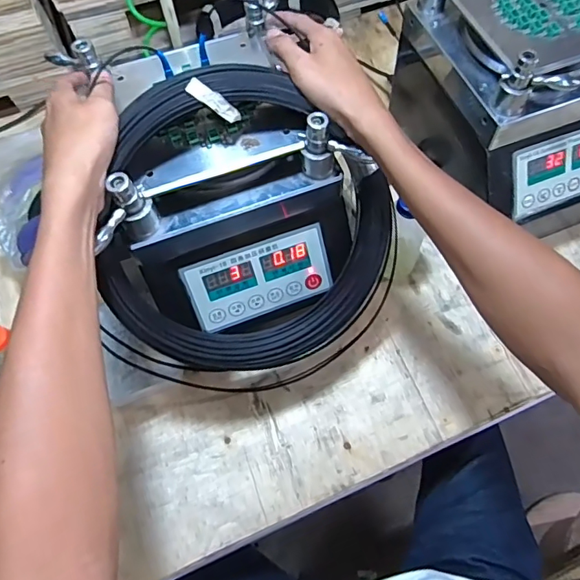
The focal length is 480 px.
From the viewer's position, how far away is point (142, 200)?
1.391 feet

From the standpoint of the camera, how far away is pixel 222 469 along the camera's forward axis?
59.3 centimetres

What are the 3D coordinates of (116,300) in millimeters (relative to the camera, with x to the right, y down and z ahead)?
(-157, 8, 453)

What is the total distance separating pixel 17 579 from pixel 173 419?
35.3 cm

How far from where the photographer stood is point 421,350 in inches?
24.93

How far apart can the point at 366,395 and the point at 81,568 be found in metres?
0.40

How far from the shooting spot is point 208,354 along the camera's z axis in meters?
0.50

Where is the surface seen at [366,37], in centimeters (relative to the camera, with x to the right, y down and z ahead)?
(14.7, -48.2, 88.2)

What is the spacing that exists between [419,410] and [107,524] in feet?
1.31

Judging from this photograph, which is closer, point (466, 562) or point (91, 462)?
point (91, 462)

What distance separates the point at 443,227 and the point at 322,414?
1.059 ft

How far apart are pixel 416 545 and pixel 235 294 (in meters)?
0.42

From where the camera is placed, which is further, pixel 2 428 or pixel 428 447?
pixel 428 447

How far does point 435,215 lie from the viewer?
0.38 m

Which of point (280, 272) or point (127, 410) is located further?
point (127, 410)

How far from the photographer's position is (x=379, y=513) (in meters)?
1.23

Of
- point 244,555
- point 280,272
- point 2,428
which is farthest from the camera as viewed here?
point 244,555

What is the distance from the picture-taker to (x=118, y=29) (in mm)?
875

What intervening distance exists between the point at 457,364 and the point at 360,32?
65.4 centimetres

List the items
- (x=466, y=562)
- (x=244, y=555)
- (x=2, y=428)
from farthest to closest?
1. (x=244, y=555)
2. (x=466, y=562)
3. (x=2, y=428)

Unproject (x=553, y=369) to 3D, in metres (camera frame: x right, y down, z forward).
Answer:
(0.190, 0.057, 0.342)

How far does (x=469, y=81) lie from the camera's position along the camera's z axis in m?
0.51

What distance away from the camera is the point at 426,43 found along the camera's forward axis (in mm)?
566
